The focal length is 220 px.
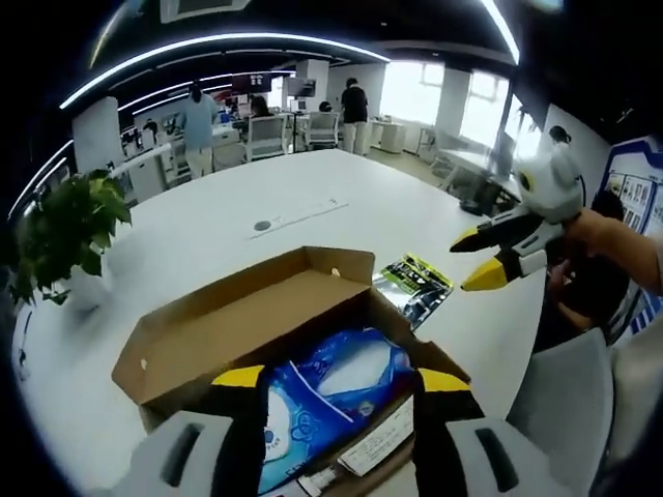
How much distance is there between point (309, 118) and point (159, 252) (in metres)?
2.880

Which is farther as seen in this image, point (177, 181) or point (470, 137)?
point (470, 137)

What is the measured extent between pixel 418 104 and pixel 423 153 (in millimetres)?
1170

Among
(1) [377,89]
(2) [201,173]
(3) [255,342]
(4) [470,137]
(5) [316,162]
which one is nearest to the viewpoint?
(3) [255,342]

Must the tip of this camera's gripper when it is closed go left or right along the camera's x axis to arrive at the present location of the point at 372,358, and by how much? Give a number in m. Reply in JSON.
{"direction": "right", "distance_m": 0.036}

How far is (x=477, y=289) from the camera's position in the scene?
0.628 feet

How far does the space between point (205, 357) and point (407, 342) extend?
215 millimetres

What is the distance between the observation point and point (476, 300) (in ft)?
1.187

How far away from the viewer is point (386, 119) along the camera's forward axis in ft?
12.371

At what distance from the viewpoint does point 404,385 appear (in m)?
0.203

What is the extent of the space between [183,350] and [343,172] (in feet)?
2.593

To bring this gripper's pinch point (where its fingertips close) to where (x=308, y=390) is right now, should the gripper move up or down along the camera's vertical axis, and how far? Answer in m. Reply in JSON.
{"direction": "down", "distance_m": 0.069}

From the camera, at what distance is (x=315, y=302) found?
9.51 inches

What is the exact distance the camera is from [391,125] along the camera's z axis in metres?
3.688

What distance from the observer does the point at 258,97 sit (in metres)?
1.858

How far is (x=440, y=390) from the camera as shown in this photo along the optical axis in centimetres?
8.1

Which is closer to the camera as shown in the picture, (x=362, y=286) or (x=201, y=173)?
(x=362, y=286)

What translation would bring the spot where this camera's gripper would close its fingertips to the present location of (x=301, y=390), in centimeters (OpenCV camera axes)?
(-3.7, 7.0, 6.7)

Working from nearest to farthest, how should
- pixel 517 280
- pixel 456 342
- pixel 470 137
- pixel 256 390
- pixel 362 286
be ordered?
pixel 256 390 → pixel 362 286 → pixel 456 342 → pixel 517 280 → pixel 470 137

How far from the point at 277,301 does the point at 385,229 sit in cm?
33.3

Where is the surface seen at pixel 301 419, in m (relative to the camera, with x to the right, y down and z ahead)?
(-0.038, 0.145, 0.174)

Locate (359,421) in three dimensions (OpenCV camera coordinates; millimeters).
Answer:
(18, 149, 177)

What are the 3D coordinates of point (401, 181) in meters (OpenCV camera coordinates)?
(0.235, -0.347, 0.788)

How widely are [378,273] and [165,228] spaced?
586mm

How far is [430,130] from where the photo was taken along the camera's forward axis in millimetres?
3523

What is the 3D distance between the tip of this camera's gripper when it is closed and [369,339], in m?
0.122

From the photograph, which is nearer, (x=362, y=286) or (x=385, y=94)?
(x=362, y=286)
